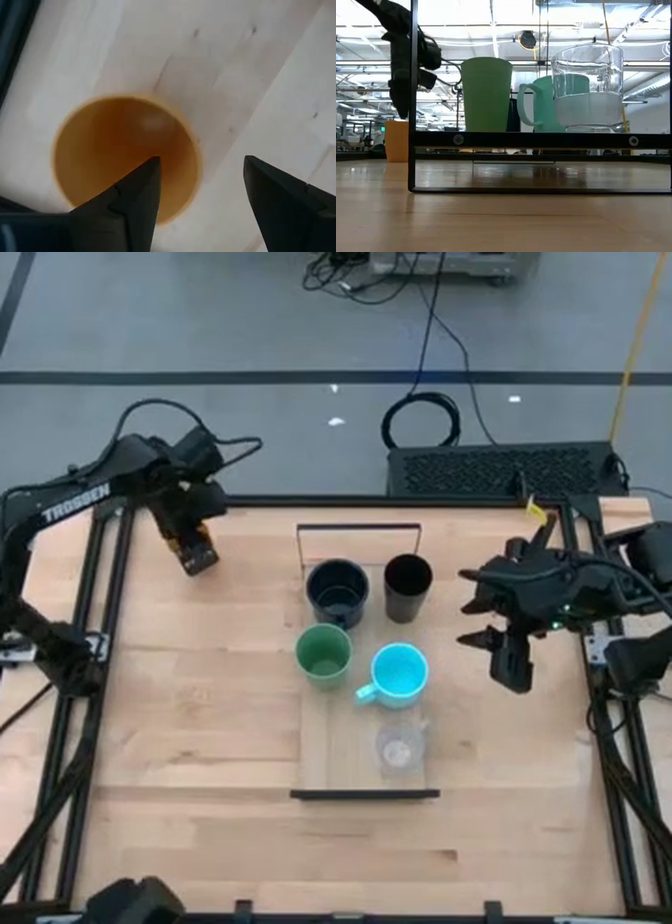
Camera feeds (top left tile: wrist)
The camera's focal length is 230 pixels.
**What's the front-to-back distance from the point at (306, 207) to the point at (254, 165), relative to the camera, in mm?**
32 mm

**What's the camera's distance to the point at (81, 72), in mm?**
209 mm

**What distance is the point at (238, 53) from the camera at, in mm?**
199 mm

**Estimate, in the real 3D scene, the distance from the point at (123, 76) to the point at (254, 165). Use mm.**
152 mm

**From the point at (232, 159), how far is the point at (238, 53), in mm?**
102 mm

**Work out how far the point at (79, 13) is from the camera's viewpoint. Use mm.**
197 mm

